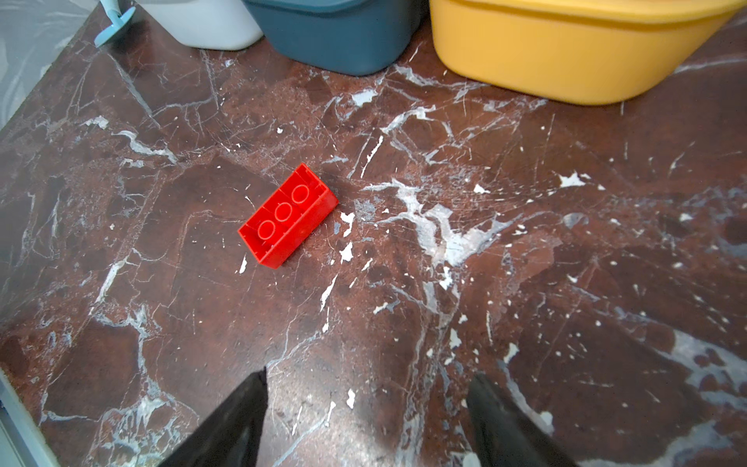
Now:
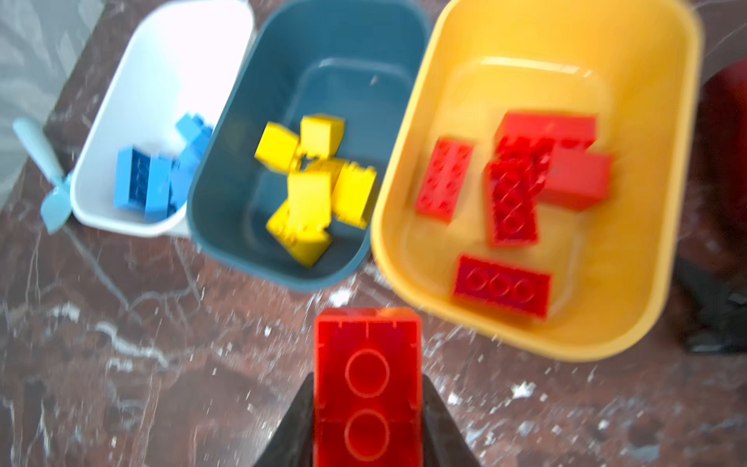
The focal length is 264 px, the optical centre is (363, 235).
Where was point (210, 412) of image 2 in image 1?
[207, 201]
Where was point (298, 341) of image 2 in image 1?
[311, 137]
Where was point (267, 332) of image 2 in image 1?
[280, 131]
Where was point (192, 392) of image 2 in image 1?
[194, 184]
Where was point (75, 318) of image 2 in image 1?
[103, 126]
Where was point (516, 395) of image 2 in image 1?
[561, 185]
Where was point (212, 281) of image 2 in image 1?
[234, 90]
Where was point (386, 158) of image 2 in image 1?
out of view
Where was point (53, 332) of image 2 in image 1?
[82, 138]
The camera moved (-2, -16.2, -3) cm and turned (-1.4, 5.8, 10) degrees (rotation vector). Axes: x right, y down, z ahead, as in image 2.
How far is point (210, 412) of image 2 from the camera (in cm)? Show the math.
Match in image 1: (207, 201)
Lens distortion: small, but non-square pixels can throw off triangulation
Depth by eye ≈ 24.6 cm
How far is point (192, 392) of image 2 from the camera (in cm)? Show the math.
Match in image 1: (194, 184)
Lens distortion: small, but non-square pixels can throw off triangulation
Depth by eye ≈ 25.5 cm
